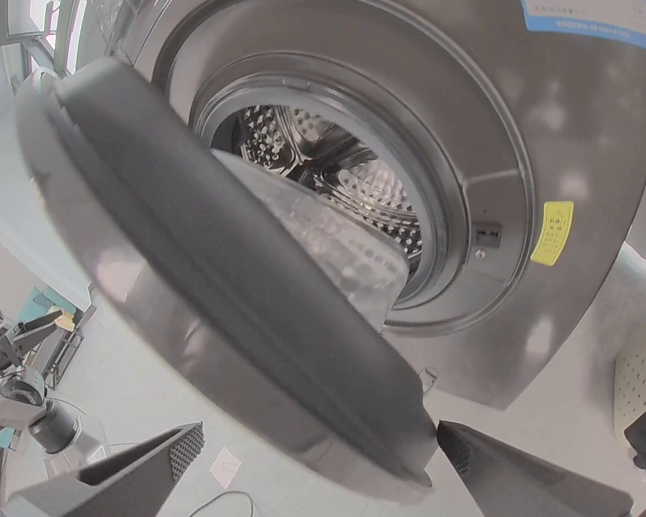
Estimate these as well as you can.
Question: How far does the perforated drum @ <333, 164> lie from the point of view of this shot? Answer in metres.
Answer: 0.580 m

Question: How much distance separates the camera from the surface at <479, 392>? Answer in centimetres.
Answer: 37.5 cm

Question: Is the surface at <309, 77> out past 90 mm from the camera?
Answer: Yes

